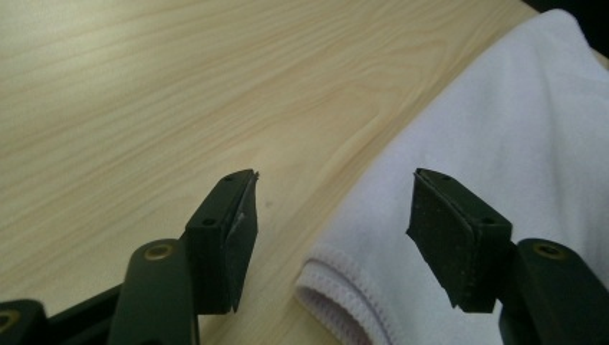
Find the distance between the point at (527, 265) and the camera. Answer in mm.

62 mm

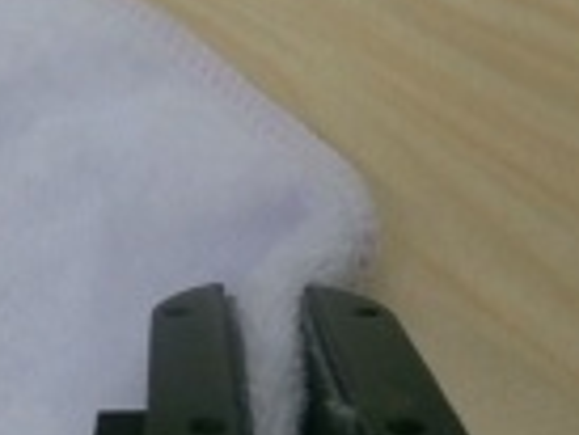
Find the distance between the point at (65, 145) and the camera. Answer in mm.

127 mm

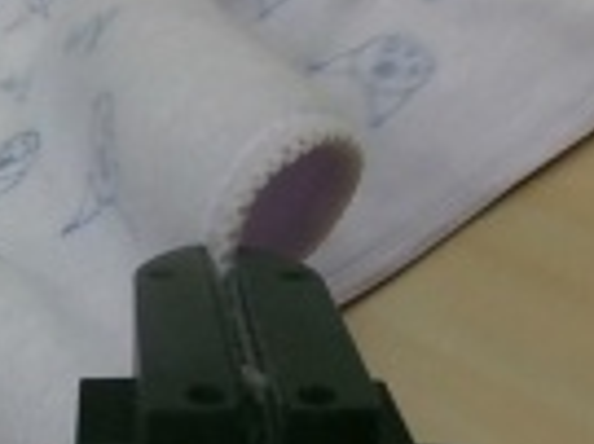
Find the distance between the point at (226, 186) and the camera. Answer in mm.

155 mm

